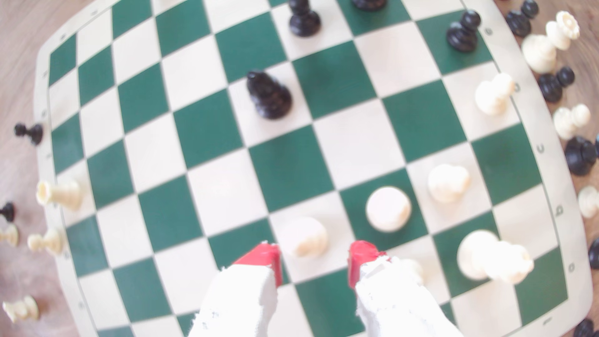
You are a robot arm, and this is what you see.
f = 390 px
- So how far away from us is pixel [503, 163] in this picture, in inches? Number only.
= 7.3
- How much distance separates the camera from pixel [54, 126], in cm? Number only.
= 22.3
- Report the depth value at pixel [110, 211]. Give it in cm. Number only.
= 21.0
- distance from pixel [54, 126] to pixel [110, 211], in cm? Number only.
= 9.1
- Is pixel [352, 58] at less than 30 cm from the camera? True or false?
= True
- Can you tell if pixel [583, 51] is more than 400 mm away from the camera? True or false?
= False
